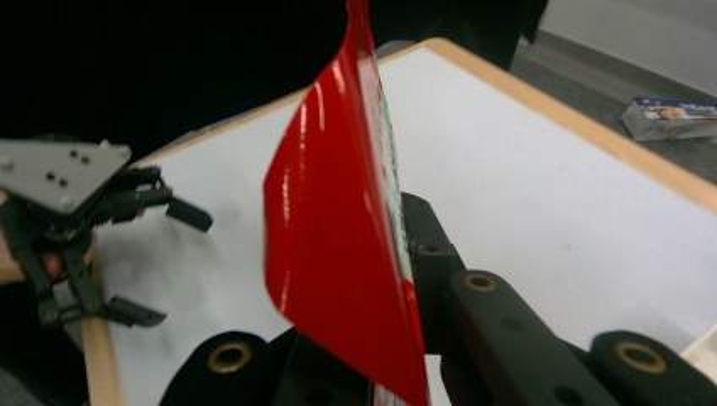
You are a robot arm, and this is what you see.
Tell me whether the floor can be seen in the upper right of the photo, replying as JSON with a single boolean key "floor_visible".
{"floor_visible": true}
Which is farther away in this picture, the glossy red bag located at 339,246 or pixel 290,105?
Pixel 290,105.
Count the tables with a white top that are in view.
one
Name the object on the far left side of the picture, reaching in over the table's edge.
a robotic gripper
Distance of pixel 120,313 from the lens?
~26.7 centimetres.
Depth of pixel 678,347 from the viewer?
~27.1 centimetres.
